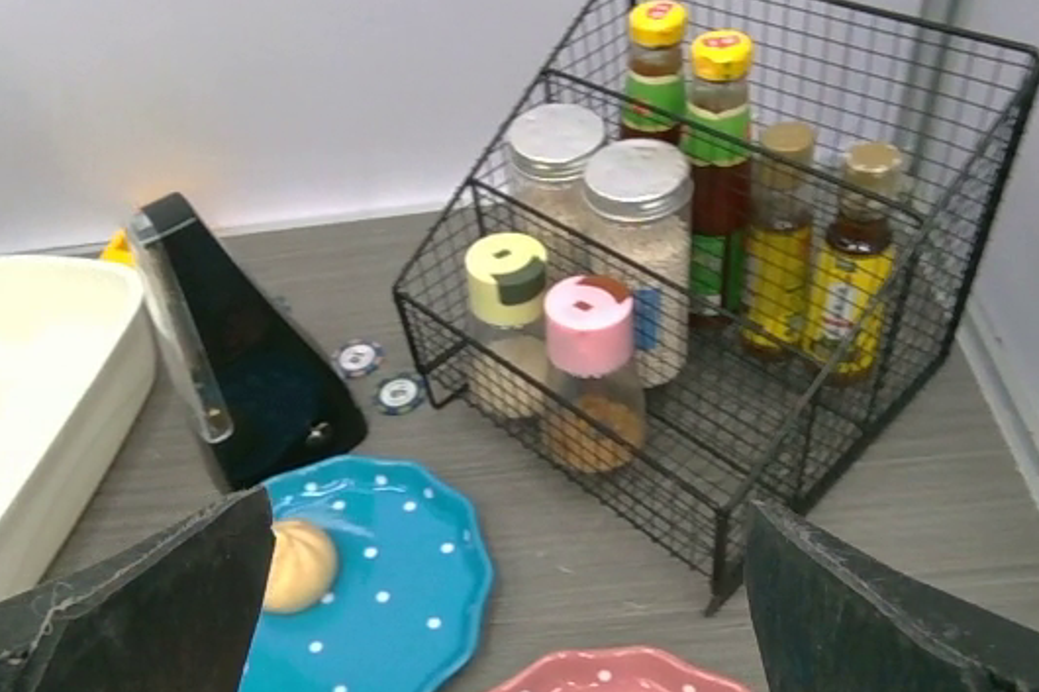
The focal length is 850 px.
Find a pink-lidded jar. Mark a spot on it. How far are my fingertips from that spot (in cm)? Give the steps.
Where the fingertips would meet: pixel (502, 518), depth ≈ 14.9 cm
Pink-lidded jar: pixel (598, 316), depth ≈ 44.3 cm
Forward = object depth - fingertip depth = 44.3 - 14.9 = 29.4 cm
Right of the fingertips ≈ 4.4 cm
Down from the fingertips ≈ -7.2 cm
Straight-line distance = sqrt(forward^2 + right^2 + down^2) = sqrt(29.4^2 + 4.4^2 + (-7.2)^2) = 30.6 cm
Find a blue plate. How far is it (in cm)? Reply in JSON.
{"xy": [357, 655], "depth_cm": 48.4}
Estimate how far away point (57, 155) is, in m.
0.774
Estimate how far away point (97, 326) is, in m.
0.690
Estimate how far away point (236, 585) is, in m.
0.134
